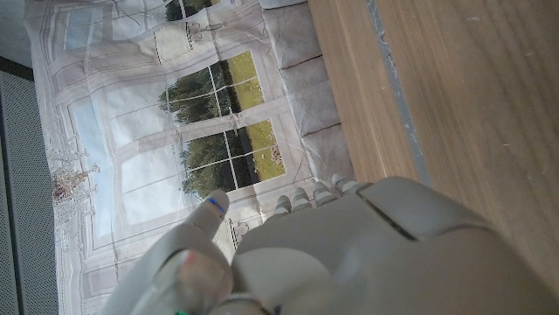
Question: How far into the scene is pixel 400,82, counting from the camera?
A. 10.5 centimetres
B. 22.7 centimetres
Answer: B

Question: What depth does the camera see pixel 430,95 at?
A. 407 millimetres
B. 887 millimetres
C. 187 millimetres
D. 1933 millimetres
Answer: C

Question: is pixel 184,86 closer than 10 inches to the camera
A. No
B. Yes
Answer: A

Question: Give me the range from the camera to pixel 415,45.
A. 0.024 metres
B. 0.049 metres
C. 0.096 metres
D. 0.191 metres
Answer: D

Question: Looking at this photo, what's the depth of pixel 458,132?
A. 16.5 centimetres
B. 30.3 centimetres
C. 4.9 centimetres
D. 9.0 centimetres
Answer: A

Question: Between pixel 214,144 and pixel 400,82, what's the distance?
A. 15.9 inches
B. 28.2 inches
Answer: A

